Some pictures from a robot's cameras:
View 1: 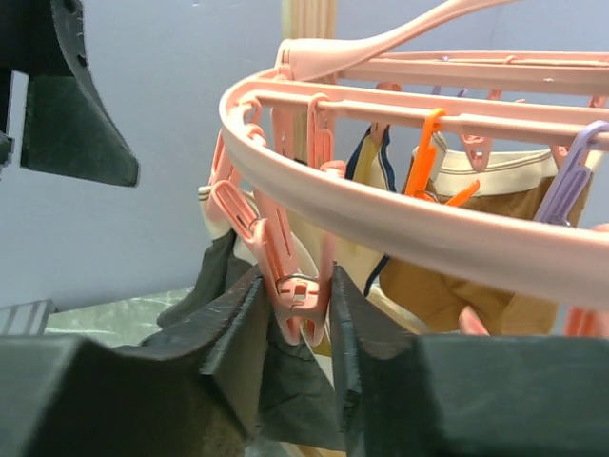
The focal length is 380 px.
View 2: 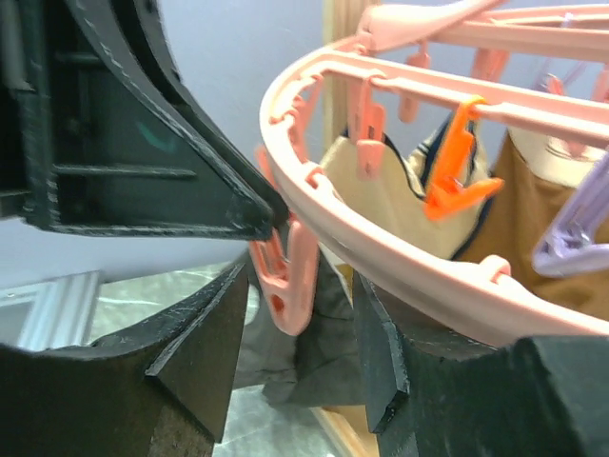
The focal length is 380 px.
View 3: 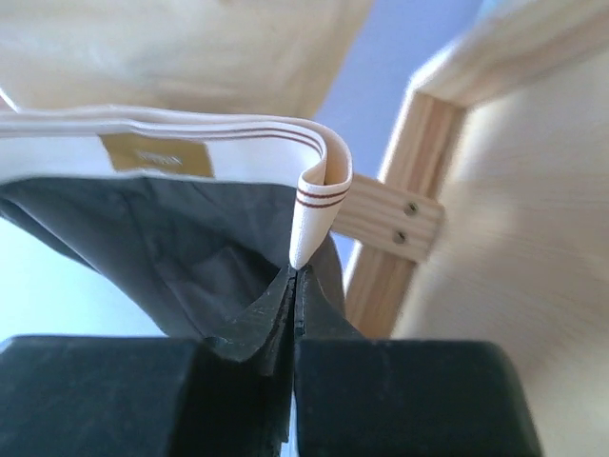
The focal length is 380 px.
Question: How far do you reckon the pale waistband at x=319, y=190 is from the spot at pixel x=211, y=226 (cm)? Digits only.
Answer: 9.4

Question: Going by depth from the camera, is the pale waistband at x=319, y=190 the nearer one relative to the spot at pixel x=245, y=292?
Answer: yes

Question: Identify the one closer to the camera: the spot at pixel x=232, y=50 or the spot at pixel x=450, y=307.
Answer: spot at pixel x=232, y=50

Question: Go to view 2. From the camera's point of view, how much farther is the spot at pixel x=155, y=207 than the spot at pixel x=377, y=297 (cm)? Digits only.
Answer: 3.8

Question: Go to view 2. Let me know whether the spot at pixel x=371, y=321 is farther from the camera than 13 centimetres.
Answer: no

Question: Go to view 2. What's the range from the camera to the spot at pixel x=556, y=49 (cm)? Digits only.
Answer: 21.2

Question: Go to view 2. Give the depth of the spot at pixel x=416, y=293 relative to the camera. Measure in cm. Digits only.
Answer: 9.8

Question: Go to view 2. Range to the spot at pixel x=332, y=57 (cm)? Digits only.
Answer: 22.9

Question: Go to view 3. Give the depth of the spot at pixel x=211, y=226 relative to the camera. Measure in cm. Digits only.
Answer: 20.1

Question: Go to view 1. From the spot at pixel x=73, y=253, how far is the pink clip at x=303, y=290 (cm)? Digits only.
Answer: 55.4

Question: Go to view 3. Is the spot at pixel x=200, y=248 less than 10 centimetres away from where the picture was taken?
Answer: no

